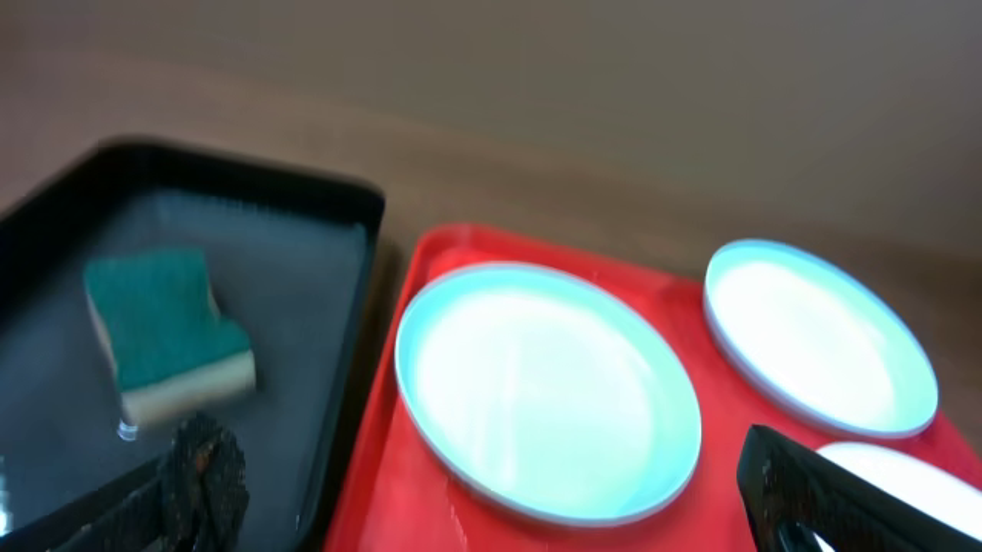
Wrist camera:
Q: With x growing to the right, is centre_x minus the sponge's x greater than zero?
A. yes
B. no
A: A. yes
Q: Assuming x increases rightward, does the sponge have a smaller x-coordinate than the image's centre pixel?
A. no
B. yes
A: B. yes
